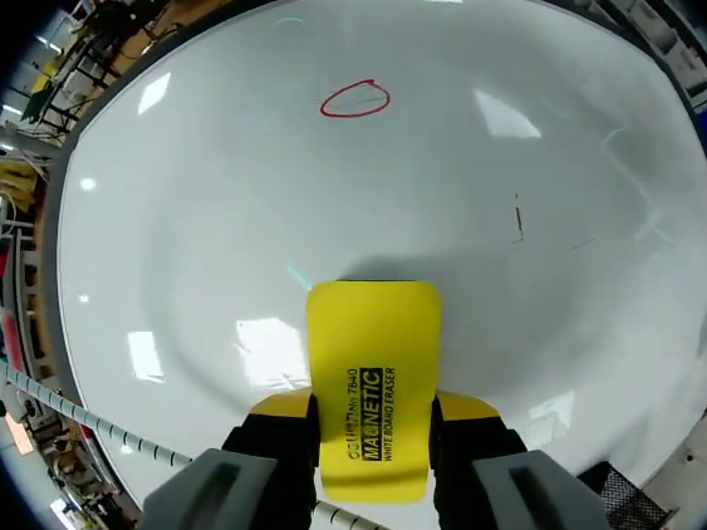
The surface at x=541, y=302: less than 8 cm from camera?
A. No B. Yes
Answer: A.
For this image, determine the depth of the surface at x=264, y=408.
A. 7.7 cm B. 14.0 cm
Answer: A.
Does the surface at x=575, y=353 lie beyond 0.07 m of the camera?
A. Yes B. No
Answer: A.
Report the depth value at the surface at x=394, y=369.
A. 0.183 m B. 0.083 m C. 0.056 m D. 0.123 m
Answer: B.
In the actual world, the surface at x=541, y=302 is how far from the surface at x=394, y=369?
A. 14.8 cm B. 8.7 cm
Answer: B.
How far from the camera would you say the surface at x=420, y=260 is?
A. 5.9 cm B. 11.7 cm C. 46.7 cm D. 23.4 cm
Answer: B.
